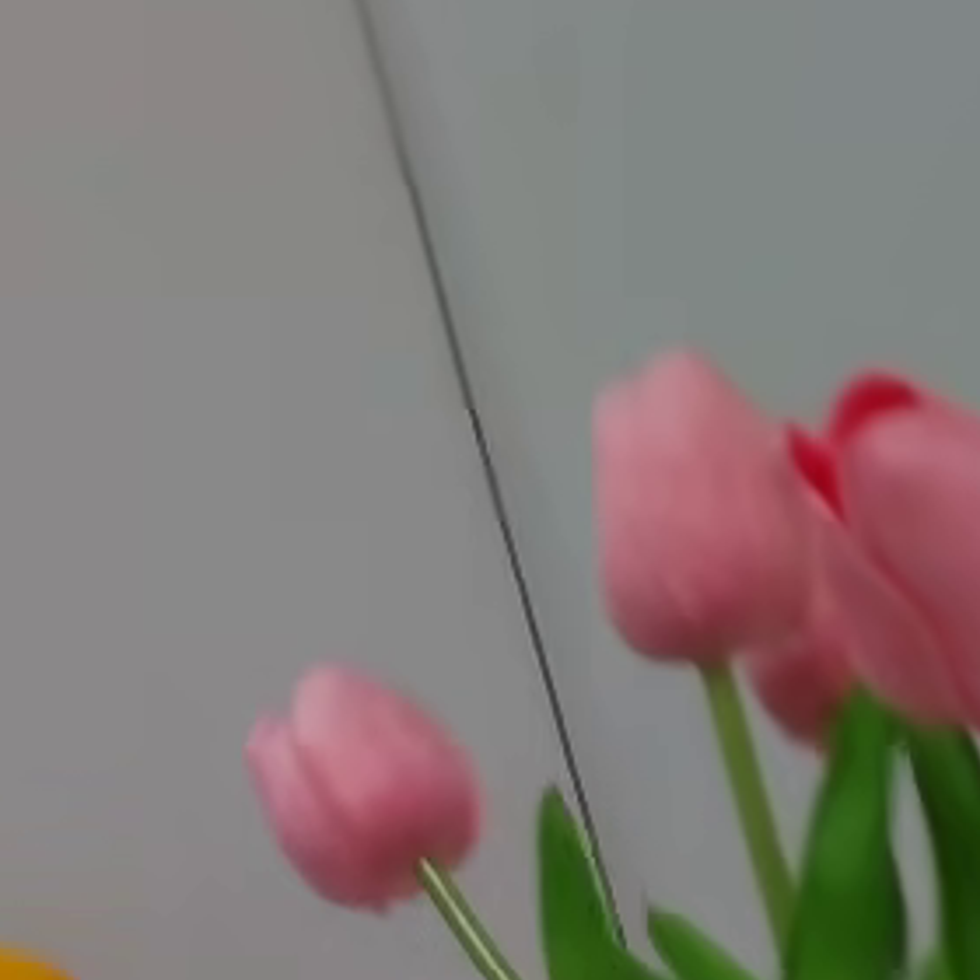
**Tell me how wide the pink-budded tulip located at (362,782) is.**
Approximately 3.7 centimeters.

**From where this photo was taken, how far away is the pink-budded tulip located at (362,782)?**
It's roughly 37.6 centimeters from the lens.

